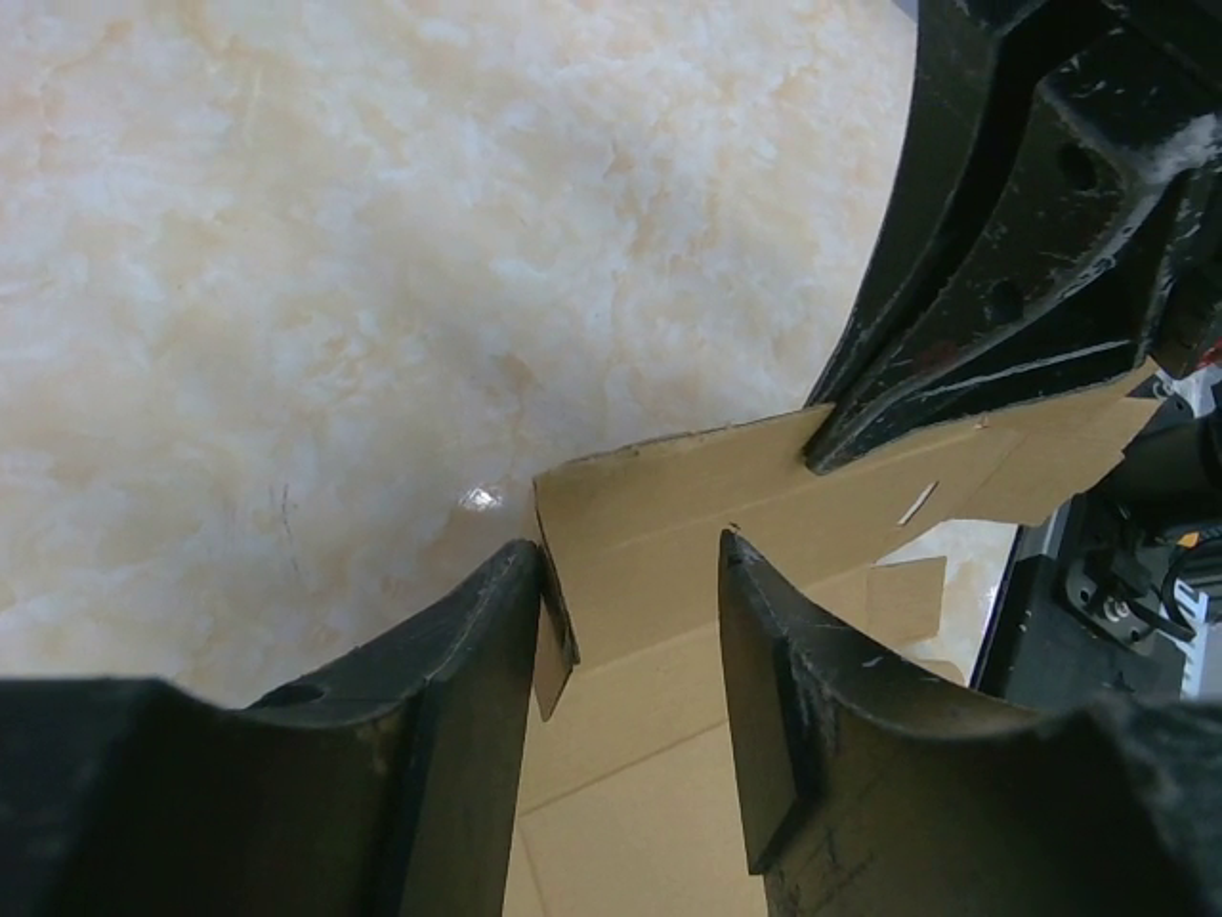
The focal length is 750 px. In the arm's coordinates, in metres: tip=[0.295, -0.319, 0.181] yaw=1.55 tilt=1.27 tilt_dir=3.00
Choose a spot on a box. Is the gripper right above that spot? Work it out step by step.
Box: pixel (631, 830)
Going straight down, the gripper lands at: (479, 652)
Offset right in the image ≈ 0.065 m
Offset up in the image ≈ -0.066 m
Image right, in the arm's axes = (cos(yaw), sin(yaw)) = (cos(1.55), sin(1.55)) = (0.021, 1.000)
Image up, in the arm's axes = (-sin(yaw), cos(yaw)) = (-1.000, 0.021)
Move = offset right × image right + offset up × image up = 0.065 × (0.021, 1.000) + (-0.066) × (-1.000, 0.021) = (0.067, 0.064) m
Goal = tip + move = (0.295, -0.319) + (0.067, 0.064) = (0.362, -0.255) m
Length of the move = √(0.067² + 0.064²) = 0.093 m
Lined up (within 0.02 m)? 0.093 ≥ 0.02, so no
